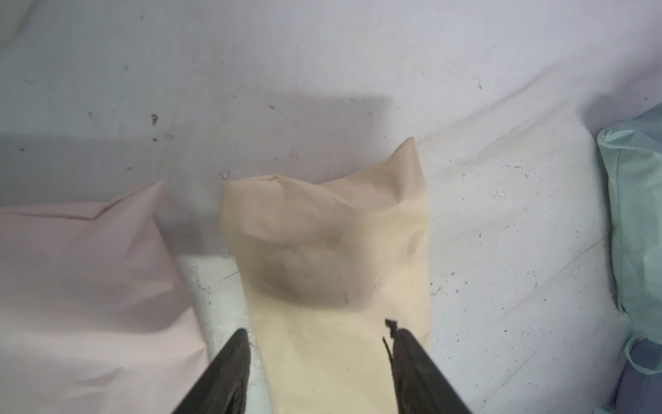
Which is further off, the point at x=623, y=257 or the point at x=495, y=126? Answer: the point at x=623, y=257
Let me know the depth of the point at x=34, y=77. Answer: roughly 8.4cm
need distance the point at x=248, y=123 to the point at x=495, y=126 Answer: roughly 13.0cm
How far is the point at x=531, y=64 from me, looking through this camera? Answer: roughly 14.9cm
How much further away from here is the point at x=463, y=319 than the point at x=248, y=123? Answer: roughly 6.9cm
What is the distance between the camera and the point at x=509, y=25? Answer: roughly 13.9cm
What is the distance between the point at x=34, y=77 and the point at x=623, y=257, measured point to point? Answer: roughly 33.1cm
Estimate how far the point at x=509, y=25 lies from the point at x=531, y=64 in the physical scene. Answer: roughly 2.5cm
